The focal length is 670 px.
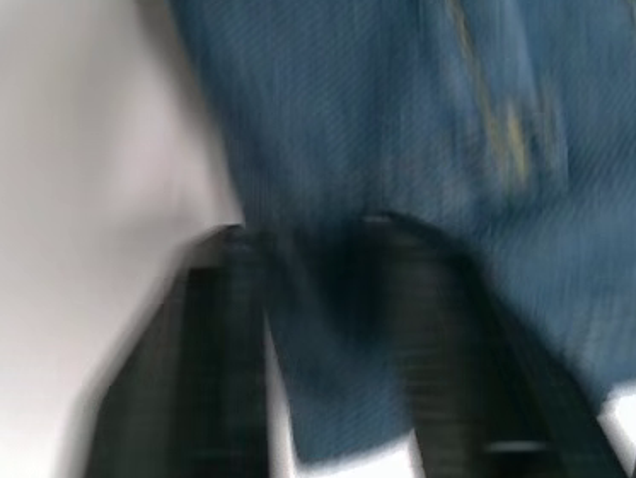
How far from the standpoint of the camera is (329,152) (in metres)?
0.103

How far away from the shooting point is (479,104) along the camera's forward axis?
0.361ft

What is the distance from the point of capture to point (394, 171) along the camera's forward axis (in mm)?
106

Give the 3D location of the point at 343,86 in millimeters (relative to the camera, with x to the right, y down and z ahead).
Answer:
(4, -23, 101)

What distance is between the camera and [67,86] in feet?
0.373

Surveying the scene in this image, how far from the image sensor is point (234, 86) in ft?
0.322

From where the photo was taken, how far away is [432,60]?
0.105m

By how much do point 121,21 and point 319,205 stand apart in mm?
47

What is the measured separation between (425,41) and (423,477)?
63mm

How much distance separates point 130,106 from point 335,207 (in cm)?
4.1

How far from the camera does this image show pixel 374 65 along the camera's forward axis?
0.334ft

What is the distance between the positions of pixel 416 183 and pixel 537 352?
0.139ft

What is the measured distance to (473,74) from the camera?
0.108m

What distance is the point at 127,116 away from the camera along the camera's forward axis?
116mm

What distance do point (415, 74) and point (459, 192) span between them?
2.2 cm

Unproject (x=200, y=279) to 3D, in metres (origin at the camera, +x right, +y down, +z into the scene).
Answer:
(-0.014, 0.005, 0.078)

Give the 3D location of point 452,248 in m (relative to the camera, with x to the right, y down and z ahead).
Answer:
(0.017, 0.001, 0.086)

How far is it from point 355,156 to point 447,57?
0.022 meters
